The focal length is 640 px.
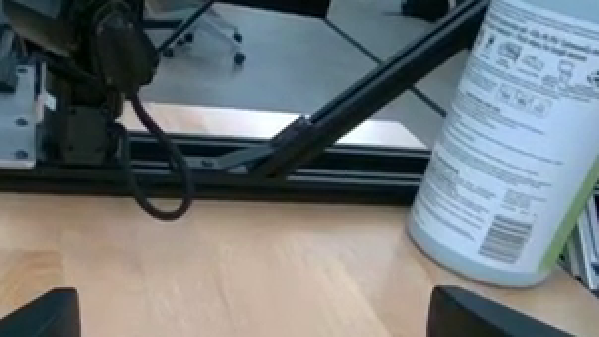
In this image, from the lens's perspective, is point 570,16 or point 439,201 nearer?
point 570,16

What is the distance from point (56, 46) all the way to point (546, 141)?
307mm

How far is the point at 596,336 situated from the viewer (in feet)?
1.454

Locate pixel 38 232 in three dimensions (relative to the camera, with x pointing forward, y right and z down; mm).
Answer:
(383, -164, 40)

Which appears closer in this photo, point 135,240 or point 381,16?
point 135,240

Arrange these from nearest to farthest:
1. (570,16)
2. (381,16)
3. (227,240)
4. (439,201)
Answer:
(570,16) → (227,240) → (439,201) → (381,16)

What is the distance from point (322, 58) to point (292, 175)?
3.495 metres

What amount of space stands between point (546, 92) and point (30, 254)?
1.049ft

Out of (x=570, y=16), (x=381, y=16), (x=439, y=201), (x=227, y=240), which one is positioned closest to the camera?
(x=570, y=16)

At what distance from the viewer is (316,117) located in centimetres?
48.9

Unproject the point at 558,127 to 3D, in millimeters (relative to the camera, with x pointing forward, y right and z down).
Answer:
(412, 150, -23)

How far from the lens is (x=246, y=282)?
394 mm

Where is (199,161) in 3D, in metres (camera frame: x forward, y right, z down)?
(0.477, -0.076, -0.005)

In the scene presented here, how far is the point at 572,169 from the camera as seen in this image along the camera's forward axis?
16.80 inches

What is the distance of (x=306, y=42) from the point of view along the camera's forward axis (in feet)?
13.663

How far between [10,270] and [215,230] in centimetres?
14.3

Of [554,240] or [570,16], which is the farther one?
[554,240]

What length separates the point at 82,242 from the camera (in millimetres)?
385

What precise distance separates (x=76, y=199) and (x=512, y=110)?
0.287 meters

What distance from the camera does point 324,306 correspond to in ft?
1.295

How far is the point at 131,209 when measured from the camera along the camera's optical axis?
1.428ft

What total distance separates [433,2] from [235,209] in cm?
512.2

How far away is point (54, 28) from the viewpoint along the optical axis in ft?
1.252
